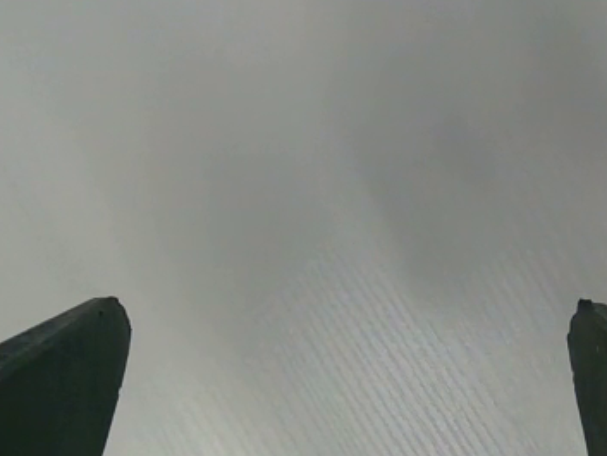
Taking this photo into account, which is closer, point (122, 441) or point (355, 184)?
point (355, 184)

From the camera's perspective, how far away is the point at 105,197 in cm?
26.6

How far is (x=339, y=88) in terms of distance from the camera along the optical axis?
229 millimetres

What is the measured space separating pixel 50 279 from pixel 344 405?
0.392ft

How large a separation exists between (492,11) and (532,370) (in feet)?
0.35

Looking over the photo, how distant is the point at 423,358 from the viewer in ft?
0.74

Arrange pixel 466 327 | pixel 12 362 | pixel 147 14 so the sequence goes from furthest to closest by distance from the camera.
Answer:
pixel 147 14 > pixel 466 327 > pixel 12 362

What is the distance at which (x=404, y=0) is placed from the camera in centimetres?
21.9

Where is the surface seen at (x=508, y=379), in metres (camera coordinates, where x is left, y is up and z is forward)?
(-0.062, -0.045, 0.217)

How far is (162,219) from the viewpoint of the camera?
0.848ft

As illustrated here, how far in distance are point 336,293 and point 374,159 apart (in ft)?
0.15

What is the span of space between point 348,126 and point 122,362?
0.11 meters

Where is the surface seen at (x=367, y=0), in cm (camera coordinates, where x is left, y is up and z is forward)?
(-2.0, 6.9, 22.4)

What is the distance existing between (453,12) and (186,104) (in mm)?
93

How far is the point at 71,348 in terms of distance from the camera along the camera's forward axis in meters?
0.13

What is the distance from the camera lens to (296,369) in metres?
0.24

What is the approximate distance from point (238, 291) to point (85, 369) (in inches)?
4.60

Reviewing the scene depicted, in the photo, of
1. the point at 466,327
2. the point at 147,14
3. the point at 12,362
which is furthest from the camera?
the point at 147,14

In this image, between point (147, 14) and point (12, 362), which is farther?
point (147, 14)

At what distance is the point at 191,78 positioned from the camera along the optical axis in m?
0.25

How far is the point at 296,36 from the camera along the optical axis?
0.765 ft

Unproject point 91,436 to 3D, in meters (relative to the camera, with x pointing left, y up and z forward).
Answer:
(0.038, -0.038, 0.137)

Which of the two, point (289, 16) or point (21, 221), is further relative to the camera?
point (21, 221)
